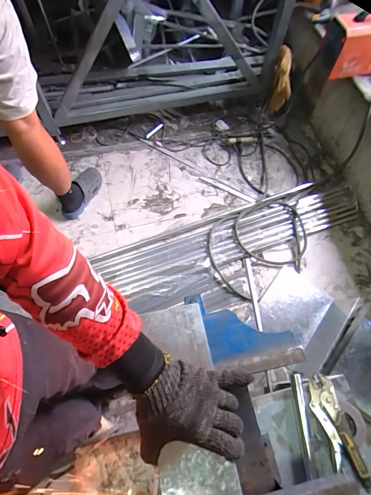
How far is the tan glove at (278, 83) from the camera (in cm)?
160.2
